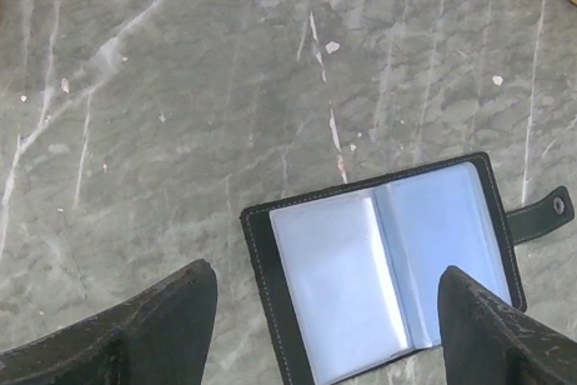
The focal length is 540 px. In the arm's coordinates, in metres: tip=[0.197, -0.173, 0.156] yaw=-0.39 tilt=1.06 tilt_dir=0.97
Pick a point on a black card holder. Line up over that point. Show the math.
Black card holder: at (531, 221)
Where the gripper would land: (241, 277)
Error right in the picture ≈ 0.182 m
Error up in the picture ≈ 0.037 m
Picture right, in the arm's axes = (cos(yaw), sin(yaw)) = (cos(-0.39), sin(-0.39)) = (0.925, -0.380)
Picture up, in the arm's axes = (-sin(yaw), cos(yaw)) = (0.380, 0.925)
Move = error right * picture right + error up * picture up = 0.182 * (0.925, -0.380) + 0.037 * (0.380, 0.925) = (0.182, -0.035) m
New position = tip + move = (0.197, -0.173) + (0.182, -0.035) = (0.379, -0.208) m
Distance to move = sqrt(0.182^2 + (-0.035)^2) = 0.185 m
Lined up before the move (within 0.02 m)? 0.185 >= 0.02, so no
